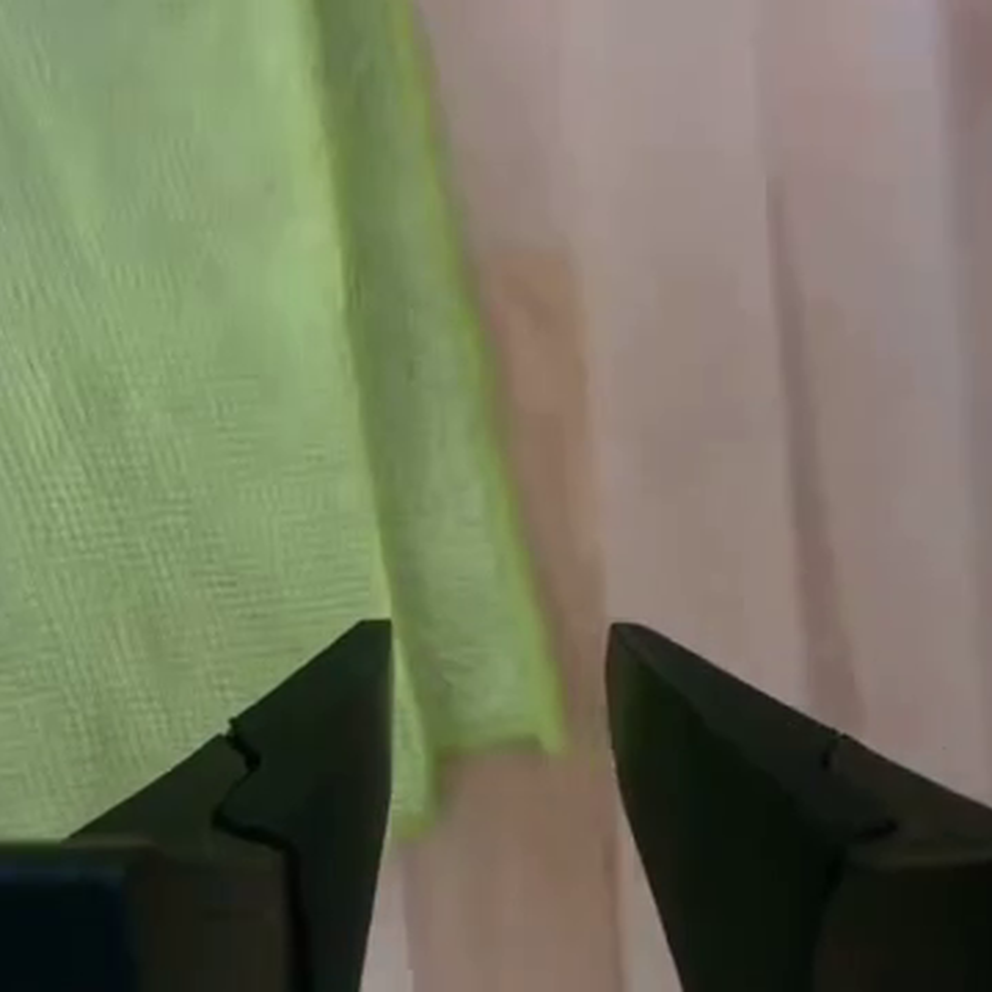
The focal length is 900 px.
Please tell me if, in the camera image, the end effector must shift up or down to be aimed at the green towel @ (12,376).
Up, in the image.
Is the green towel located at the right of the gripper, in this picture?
no
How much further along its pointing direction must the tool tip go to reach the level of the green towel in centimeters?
Approximately 3.6 centimetres.
